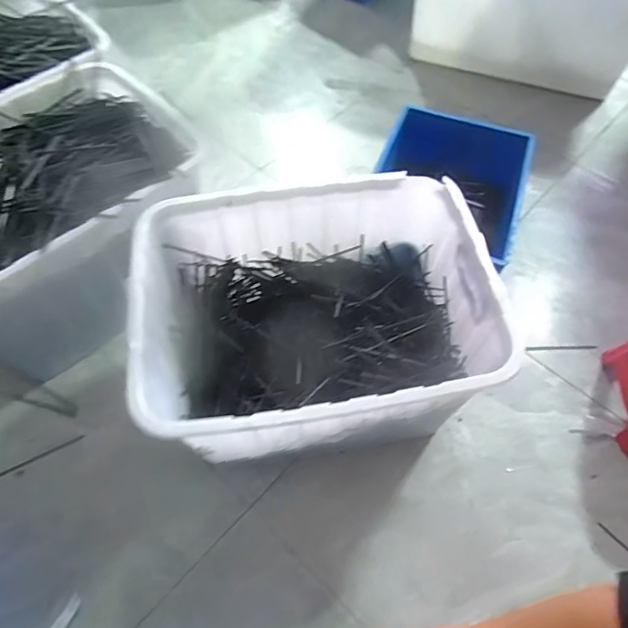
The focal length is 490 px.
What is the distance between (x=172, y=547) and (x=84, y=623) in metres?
0.219

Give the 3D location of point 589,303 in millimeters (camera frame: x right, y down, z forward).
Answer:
(792, -30, 1397)

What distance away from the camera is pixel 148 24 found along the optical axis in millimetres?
2150

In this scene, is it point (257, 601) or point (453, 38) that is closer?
point (257, 601)

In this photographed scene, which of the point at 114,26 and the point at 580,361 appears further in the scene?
the point at 114,26

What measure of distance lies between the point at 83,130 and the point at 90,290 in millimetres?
399

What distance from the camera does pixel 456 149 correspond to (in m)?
1.545

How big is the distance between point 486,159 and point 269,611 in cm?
135.6

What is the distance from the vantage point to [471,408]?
1232 millimetres

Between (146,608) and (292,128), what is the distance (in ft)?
5.000

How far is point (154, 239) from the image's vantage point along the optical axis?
104.4 cm

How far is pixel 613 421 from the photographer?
1219 millimetres

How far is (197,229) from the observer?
1.102 metres

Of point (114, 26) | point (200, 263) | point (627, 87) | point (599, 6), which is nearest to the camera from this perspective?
point (200, 263)

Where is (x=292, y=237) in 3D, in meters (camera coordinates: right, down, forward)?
(-0.051, -0.186, 1.178)

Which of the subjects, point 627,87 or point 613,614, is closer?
point 613,614

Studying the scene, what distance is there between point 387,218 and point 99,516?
1004 millimetres

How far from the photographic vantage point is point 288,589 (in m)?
1.020

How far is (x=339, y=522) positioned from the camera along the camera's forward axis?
1074 mm

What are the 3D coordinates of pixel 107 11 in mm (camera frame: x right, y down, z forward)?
(-899, -1318, 2116)

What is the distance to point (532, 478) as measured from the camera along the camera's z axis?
3.832 feet

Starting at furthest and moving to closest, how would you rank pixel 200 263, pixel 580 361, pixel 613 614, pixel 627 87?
pixel 627 87 > pixel 580 361 > pixel 200 263 > pixel 613 614

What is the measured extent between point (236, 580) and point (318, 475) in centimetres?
27.0
